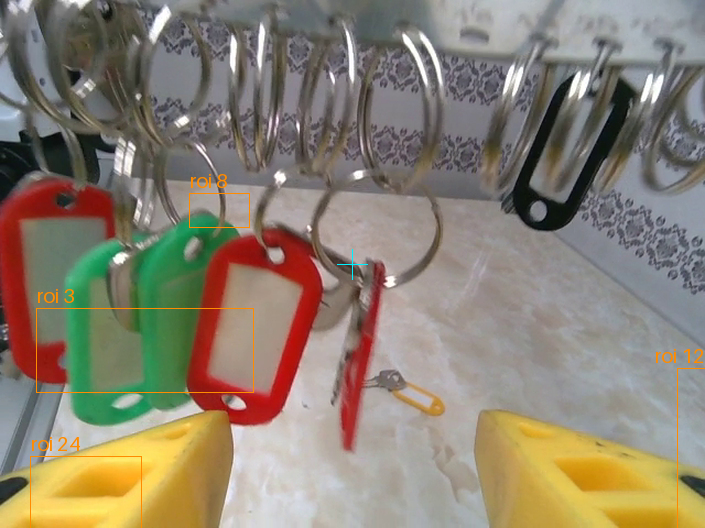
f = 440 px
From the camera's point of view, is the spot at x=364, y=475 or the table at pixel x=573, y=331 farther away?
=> table at pixel x=573, y=331
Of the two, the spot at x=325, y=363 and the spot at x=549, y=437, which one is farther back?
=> spot at x=325, y=363
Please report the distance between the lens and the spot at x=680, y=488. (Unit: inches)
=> 2.4
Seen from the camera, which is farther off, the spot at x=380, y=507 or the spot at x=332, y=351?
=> spot at x=332, y=351
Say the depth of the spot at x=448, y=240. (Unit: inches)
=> 26.4
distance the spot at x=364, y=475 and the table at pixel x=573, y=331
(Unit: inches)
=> 13.6
